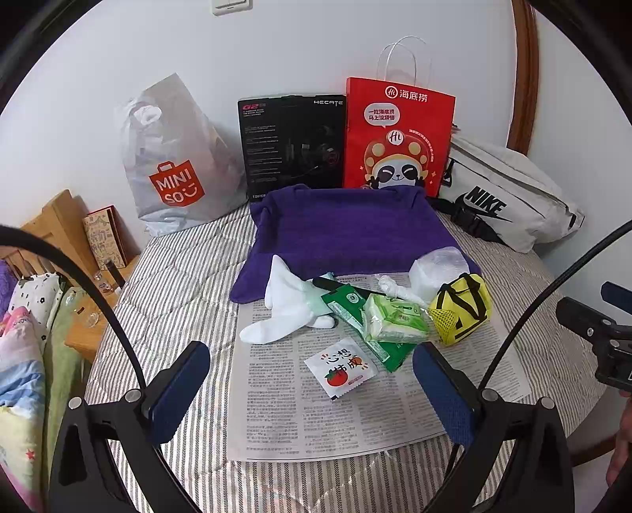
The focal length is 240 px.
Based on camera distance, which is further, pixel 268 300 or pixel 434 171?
pixel 434 171

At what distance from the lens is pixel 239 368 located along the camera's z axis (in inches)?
10.40

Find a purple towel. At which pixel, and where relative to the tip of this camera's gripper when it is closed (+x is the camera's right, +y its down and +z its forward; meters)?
(348,233), offset (0.067, -0.108, 0.310)

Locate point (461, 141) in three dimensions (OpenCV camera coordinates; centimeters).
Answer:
(32.6, -28.8, 39.7)

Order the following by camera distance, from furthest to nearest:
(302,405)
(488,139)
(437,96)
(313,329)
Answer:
(488,139) > (437,96) > (313,329) > (302,405)

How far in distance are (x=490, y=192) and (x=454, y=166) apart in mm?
104

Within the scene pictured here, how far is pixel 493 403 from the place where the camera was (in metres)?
0.057

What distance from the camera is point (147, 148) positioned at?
29.8 cm

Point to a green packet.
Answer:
(356, 320)

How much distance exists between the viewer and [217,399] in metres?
0.231

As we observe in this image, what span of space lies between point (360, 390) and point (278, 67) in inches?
23.59

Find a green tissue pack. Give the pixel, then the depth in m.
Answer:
(395,322), 0.262 m

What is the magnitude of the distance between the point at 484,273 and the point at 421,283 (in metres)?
0.191

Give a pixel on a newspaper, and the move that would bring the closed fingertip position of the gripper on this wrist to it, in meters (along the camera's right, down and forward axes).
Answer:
(356, 410), offset (0.046, 0.108, 0.089)

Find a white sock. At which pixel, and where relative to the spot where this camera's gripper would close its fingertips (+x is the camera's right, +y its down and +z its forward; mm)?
(283,312), offset (-36, 14, 167)

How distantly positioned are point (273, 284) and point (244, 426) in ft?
0.593

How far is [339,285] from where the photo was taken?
1.102 ft

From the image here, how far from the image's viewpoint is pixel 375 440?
0.633 feet

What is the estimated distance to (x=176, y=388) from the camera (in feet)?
0.238

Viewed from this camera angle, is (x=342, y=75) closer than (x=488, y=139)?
Yes

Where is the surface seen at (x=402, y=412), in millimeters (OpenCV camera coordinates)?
(97, 150, 218)

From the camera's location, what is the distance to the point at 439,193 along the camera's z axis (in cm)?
51.2
